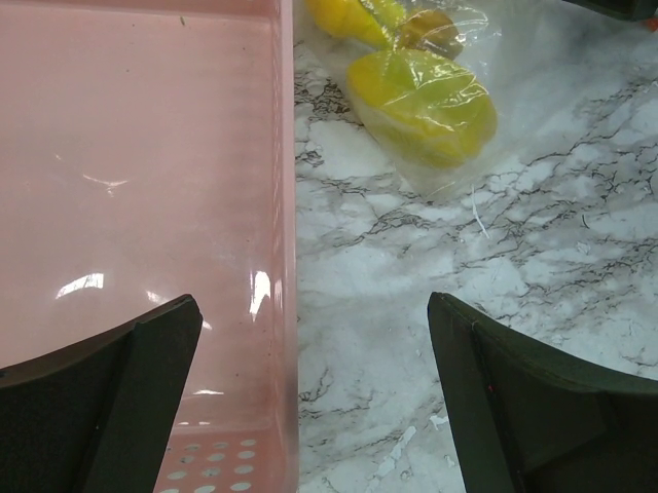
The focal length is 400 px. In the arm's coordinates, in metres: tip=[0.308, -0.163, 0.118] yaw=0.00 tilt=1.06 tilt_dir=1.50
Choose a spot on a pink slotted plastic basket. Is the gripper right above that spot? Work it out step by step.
Pink slotted plastic basket: at (147, 158)
Going straight down, the gripper lands at: (297, 311)
Gap right in the picture ≈ -0.096 m
Gap up in the picture ≈ 0.094 m
Picture right, in the arm's axes = (cos(yaw), sin(yaw)) = (cos(0.00), sin(0.00)) = (1.000, 0.000)
Picture up, in the arm's axes = (-sin(yaw), cos(yaw)) = (0.000, 1.000)
Move = gap right × picture right + gap up × picture up = -0.096 × (1.000, 0.000) + 0.094 × (0.000, 1.000) = (-0.096, 0.094) m
Target = tip + move = (0.308, -0.163) + (-0.096, 0.094) = (0.212, -0.069) m
Distance to move = √((-0.096)² + 0.094²) = 0.134 m
Lined up (within 0.02 m)? 0.134 ≥ 0.02, so no
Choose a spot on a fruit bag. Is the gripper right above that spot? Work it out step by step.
Fruit bag: at (455, 82)
Going straight down, the gripper lands at: (297, 311)
Gap right in the picture ≈ 0.084 m
Gap up in the picture ≈ 0.126 m
Picture right, in the arm's axes = (cos(yaw), sin(yaw)) = (cos(0.00), sin(0.00)) = (1.000, 0.000)
Picture up, in the arm's axes = (-sin(yaw), cos(yaw)) = (0.000, 1.000)
Move = gap right × picture right + gap up × picture up = 0.084 × (1.000, 0.000) + 0.126 × (0.000, 1.000) = (0.084, 0.126) m
Target = tip + move = (0.308, -0.163) + (0.084, 0.126) = (0.392, -0.037) m
Distance to move = √(0.084² + 0.126²) = 0.151 m
Lined up (within 0.02 m)? 0.151 ≥ 0.02, so no
